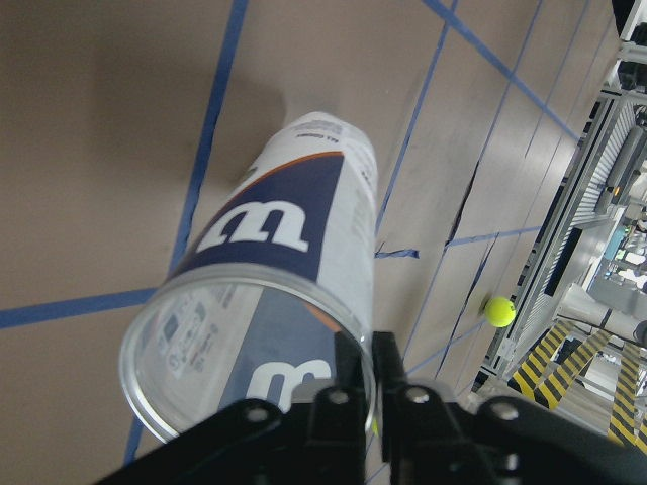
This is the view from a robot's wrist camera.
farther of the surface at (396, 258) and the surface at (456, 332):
The surface at (456, 332)
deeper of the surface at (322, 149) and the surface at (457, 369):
The surface at (457, 369)
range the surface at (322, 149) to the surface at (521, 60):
50 centimeters
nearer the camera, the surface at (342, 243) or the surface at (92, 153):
The surface at (342, 243)
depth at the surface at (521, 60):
60 centimeters
